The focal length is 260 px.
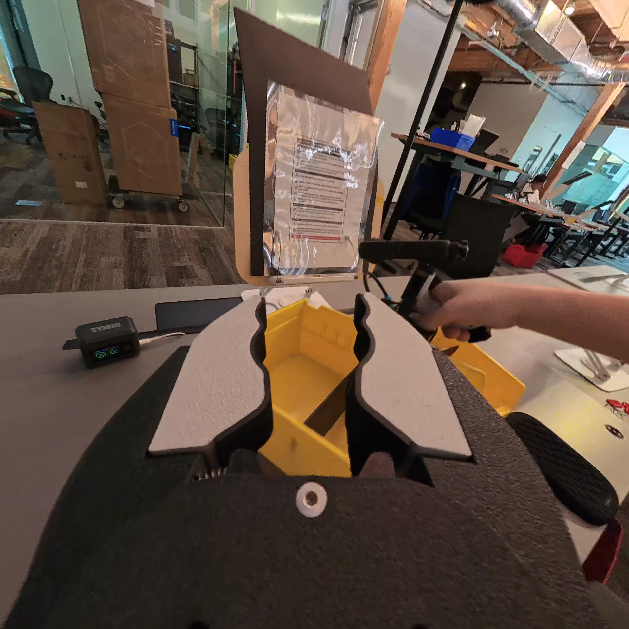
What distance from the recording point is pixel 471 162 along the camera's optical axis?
101.24 inches

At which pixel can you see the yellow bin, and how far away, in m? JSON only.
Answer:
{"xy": [299, 374], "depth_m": 0.465}

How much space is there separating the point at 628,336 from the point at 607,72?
22.624 ft

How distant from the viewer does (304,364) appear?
503 millimetres

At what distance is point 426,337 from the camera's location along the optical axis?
1.155 ft

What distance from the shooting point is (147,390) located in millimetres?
75

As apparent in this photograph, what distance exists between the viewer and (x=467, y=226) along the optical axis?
5.025 ft

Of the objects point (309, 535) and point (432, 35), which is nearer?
point (309, 535)

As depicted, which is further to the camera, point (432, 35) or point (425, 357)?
point (432, 35)

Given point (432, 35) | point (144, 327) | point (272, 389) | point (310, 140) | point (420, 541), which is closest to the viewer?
point (420, 541)

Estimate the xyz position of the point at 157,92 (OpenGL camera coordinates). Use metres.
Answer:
(-1.326, 1.871, -2.228)

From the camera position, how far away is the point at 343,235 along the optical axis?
0.573 m

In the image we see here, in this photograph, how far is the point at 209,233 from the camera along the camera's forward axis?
2.647m

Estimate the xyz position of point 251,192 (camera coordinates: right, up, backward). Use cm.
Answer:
(-10.9, 20.9, -45.3)

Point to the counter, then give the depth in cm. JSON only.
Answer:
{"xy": [41, 391], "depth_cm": 37.8}

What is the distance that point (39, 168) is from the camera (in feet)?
10.009

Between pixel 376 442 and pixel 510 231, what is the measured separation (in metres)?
6.253

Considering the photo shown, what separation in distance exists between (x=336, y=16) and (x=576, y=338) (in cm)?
459.8

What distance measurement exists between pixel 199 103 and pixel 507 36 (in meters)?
5.339
